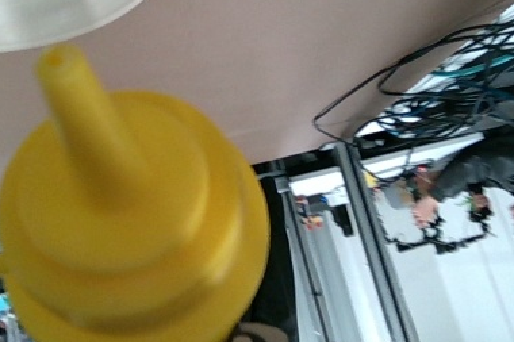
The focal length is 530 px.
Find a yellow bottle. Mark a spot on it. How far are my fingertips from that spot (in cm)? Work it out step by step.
Where the fingertips would meet: pixel (179, 303), depth: about 16.4 cm
Yellow bottle: pixel (134, 215), depth: about 7.3 cm
Ahead = object depth - fingertip depth = 7.3 - 16.4 = -9.1 cm
Right of the fingertips: about 0.0 cm
Down from the fingertips: about -4.5 cm
Total distance = sqrt(ahead^2 + right^2 + down^2) = sqrt((-9.1)^2 + 0.0^2 + (-4.5)^2) = 10.2 cm
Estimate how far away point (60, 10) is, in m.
0.34
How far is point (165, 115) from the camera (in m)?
0.09
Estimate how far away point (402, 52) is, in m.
0.64
